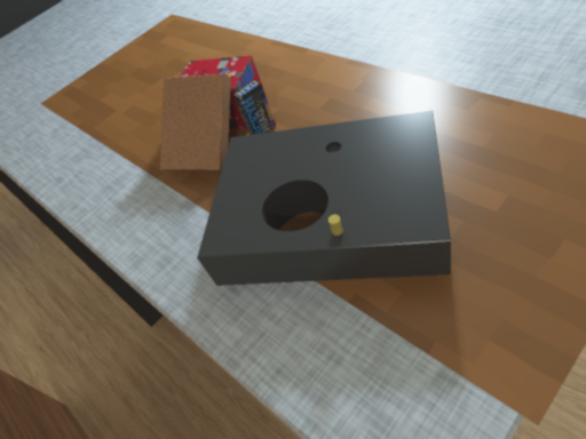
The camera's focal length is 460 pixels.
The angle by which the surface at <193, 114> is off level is 39 degrees.
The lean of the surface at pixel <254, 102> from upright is 0 degrees.
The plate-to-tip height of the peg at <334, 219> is 1.3cm.
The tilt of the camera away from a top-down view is 43 degrees.
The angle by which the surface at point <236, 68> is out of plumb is 89 degrees.
